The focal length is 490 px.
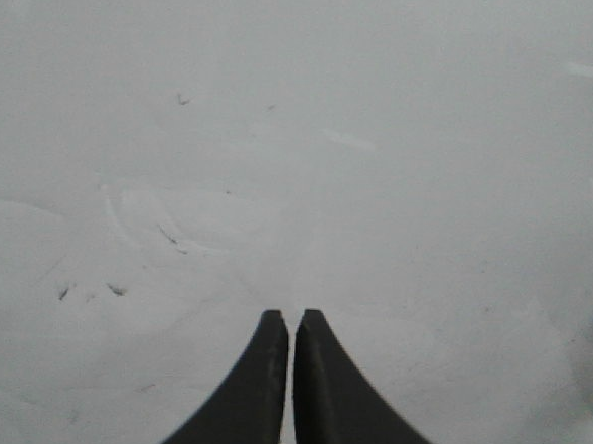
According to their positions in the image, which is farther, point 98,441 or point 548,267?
point 548,267

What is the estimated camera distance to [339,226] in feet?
0.628

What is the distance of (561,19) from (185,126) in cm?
15.6

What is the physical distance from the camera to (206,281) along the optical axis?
18.5 centimetres

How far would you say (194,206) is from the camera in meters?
0.173

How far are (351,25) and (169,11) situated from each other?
62 mm

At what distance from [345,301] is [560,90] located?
12.5 centimetres

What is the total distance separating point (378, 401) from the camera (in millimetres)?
79

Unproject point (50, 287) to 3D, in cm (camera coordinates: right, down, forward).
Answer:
(-8.2, 2.2, 16.8)

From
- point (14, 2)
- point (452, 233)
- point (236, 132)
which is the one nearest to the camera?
point (14, 2)

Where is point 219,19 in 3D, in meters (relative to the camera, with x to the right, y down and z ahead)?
(-0.024, -0.063, 0.152)

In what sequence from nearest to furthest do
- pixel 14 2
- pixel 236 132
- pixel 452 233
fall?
pixel 14 2, pixel 236 132, pixel 452 233

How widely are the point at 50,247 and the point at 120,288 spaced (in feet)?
0.089

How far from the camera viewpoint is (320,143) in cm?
17.7

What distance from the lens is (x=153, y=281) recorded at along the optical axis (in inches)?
7.08

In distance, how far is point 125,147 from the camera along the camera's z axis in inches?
6.24

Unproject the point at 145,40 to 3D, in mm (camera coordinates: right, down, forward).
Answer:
(-45, -54, 147)

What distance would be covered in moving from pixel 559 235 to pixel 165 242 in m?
0.179

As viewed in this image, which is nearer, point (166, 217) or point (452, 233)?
point (166, 217)

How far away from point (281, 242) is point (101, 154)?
0.069m

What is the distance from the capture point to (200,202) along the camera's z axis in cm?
17.4

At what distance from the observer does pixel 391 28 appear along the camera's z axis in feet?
0.577

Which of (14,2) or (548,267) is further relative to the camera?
(548,267)
